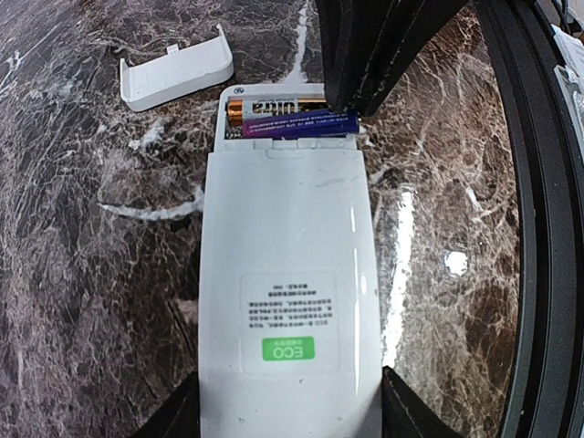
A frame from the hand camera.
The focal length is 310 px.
- I need the actual distance from the white remote control near (287, 274) to the loose white cover plate near (173, 73), not the on-screen one. Answer in a sentence.
- They're about 11.5cm apart.
- What's the extra depth of the loose white cover plate near (173, 73) beyond the white remote control near (287, 274)? Answer in a sentence.
- Depth difference is 4.7cm.
- Give me the range from the camera to the spot at (420, 142). Tell me briefly.
- 12.4cm, roughly.
- How far off is the spot at (247, 164) from whoever took this picture? Answer in a sentence.
- It's about 10.2cm away.
- What's the z-distance of the spot at (319, 129) from the camera? Tell me briefly.
- Somewhere near 10.6cm.
- distance from camera to the spot at (533, 309)? Answer in a sentence.
- I'd estimate 10.0cm.
- The spot at (512, 33) vs the spot at (422, 194): how much deeper into the scene is the first? Tell me briefly.
- Something like 3.7cm.
